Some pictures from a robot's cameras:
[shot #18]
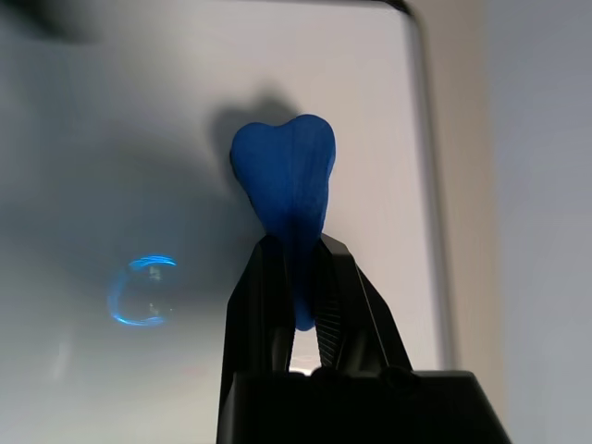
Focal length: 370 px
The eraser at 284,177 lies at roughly 12.3 centimeters from the camera.
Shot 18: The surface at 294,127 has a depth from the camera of 12.3 centimeters.
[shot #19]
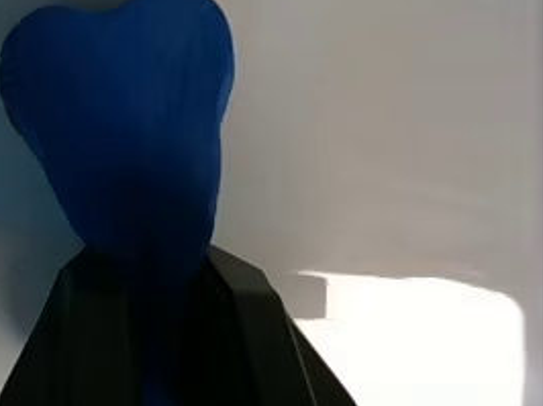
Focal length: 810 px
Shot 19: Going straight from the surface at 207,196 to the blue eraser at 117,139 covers 1.7 centimeters.
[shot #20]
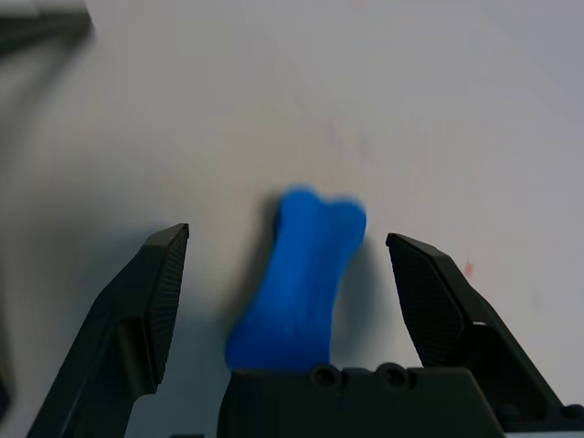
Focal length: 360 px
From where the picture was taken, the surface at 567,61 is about 20.0 centimeters away.
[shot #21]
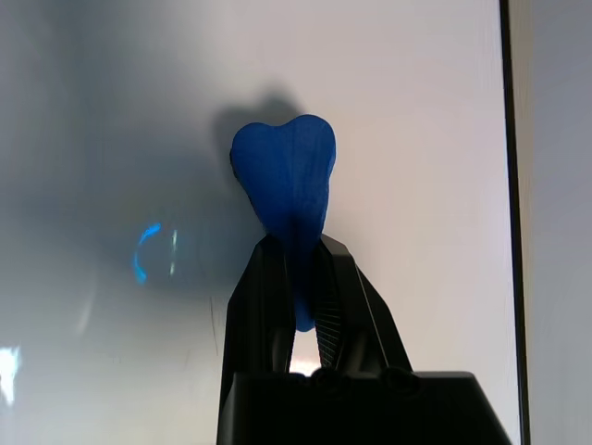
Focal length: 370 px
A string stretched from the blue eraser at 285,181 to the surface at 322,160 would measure 1.4 centimeters.
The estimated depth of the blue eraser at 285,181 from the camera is 12.1 centimeters.
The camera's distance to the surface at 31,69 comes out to 11.9 centimeters.
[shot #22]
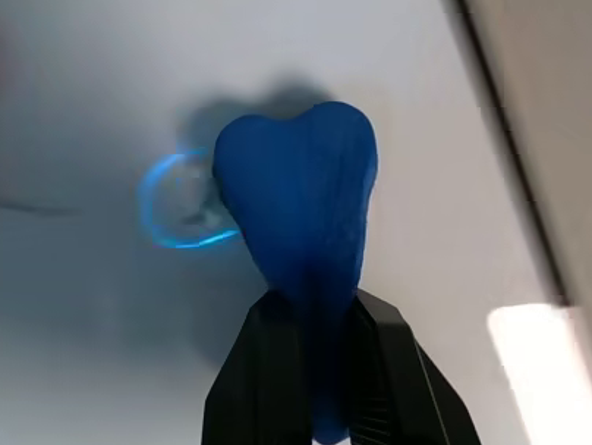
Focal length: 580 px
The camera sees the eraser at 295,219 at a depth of 13.1 centimeters.
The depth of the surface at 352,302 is 13.5 centimeters.
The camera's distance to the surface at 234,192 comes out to 12.8 centimeters.
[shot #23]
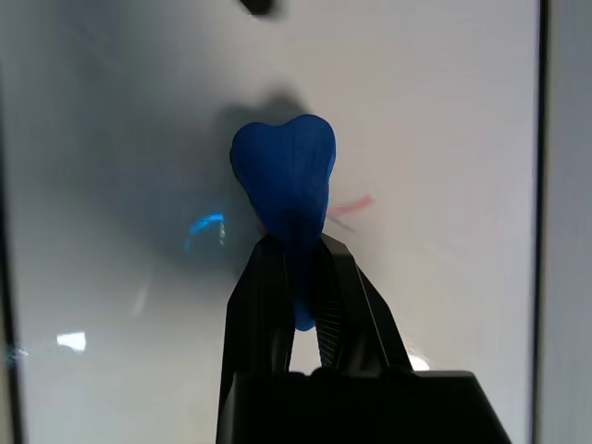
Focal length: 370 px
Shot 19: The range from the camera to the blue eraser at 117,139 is 12.5 centimeters.
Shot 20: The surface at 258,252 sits 16.9 centimeters from the camera.
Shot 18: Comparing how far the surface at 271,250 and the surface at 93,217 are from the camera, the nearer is the surface at 271,250.
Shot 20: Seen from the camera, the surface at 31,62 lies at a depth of 17.3 centimeters.
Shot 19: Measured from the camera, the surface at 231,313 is 11.3 centimeters away.
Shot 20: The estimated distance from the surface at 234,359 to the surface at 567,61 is 23.2 centimeters.
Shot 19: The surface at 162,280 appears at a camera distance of 12.6 centimeters.
